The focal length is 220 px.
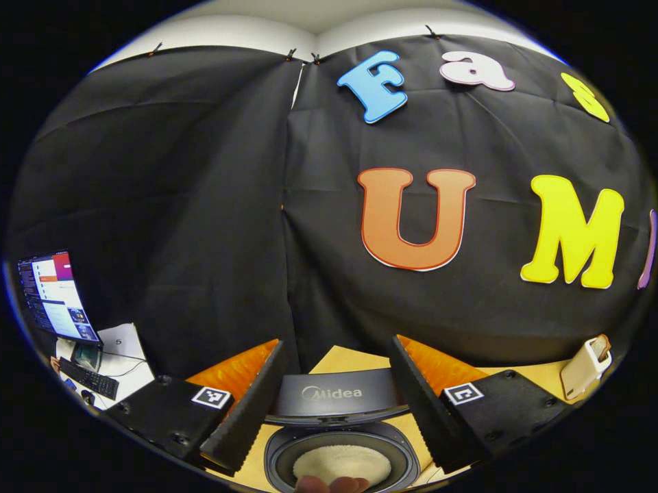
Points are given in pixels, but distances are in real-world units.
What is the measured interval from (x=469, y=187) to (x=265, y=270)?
695mm

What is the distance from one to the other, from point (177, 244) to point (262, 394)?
0.666 m

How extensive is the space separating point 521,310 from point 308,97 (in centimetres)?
102.9

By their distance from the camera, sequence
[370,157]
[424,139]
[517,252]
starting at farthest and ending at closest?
1. [370,157]
2. [424,139]
3. [517,252]

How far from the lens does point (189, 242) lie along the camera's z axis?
591 millimetres

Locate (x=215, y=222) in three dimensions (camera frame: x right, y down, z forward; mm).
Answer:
(-363, -86, 626)

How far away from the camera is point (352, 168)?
0.621 meters

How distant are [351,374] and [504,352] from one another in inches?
24.09

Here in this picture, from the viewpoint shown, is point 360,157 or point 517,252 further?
point 360,157

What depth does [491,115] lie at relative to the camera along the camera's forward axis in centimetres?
32.5

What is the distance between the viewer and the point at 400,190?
1.759 ft

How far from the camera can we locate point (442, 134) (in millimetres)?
434

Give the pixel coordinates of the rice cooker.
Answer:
[342, 459]

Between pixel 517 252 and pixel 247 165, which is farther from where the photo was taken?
pixel 247 165

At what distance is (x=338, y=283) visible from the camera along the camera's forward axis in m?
0.642

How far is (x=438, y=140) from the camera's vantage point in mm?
446

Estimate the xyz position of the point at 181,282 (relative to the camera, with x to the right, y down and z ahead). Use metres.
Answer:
(-0.491, 0.133, 0.596)

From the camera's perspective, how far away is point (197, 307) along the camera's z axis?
0.636 metres
